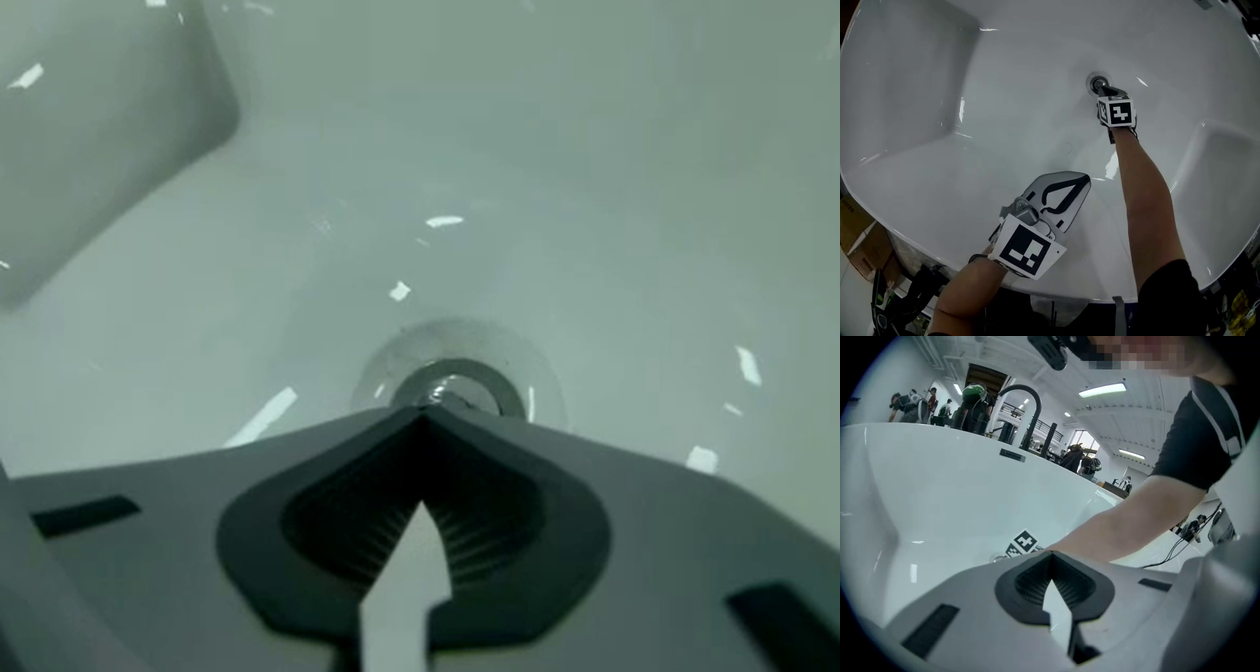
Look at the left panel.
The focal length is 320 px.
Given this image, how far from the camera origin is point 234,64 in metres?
0.302

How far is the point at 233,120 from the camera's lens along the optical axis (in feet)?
1.114

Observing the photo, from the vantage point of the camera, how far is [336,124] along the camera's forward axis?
31.8cm

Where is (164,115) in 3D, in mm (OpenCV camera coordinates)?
(-376, -291, 316)

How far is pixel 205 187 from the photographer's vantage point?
33.7cm

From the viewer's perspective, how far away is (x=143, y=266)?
1.066ft

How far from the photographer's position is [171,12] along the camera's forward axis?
0.759 feet

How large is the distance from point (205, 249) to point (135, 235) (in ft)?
0.414

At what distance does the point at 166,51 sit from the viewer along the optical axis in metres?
0.265

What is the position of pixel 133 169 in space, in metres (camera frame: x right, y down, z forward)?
(-0.416, -0.210, 0.325)

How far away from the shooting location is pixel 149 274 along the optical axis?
1.066 feet

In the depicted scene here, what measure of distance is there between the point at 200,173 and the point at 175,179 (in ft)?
0.139

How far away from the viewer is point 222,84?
0.316 m

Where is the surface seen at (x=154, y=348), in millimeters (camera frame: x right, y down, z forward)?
(-303, 30, 317)

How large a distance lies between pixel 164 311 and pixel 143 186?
195 mm
